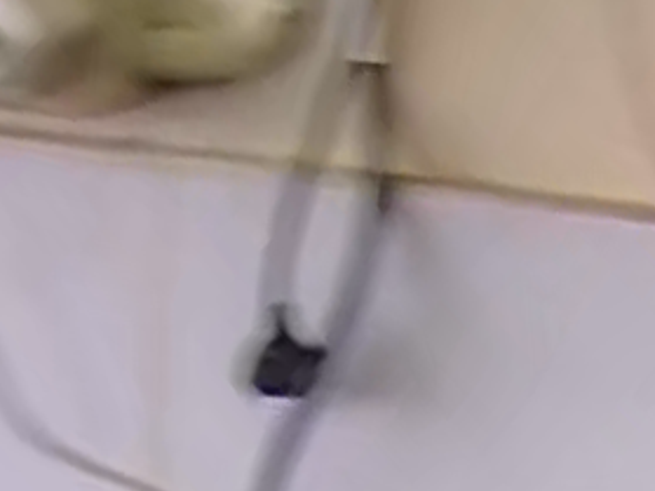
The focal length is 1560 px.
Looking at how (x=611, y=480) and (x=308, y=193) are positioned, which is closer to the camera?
(x=308, y=193)

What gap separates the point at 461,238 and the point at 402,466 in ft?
0.33

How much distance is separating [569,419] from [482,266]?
7.9 cm

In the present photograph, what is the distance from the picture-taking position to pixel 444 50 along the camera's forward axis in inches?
23.19

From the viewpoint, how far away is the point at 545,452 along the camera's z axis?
0.62 meters

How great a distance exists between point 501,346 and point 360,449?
6.9 cm

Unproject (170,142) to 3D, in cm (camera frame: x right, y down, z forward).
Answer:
(-6.2, -4.1, 63.0)

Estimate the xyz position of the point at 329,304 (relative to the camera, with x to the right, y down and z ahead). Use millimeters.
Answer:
(1, 22, 587)

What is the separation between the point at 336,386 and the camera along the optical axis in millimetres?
594

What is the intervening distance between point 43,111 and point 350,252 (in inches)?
5.07

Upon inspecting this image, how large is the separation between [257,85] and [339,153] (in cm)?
8.2

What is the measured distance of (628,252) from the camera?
594mm

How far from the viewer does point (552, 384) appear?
2.012ft

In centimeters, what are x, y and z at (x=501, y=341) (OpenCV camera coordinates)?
(6.8, 3.8, 60.4)

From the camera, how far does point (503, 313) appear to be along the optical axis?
60.0cm

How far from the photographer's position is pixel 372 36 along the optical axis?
1.906 feet

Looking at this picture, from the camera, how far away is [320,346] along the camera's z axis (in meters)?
0.59

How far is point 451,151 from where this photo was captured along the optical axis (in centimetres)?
60.0
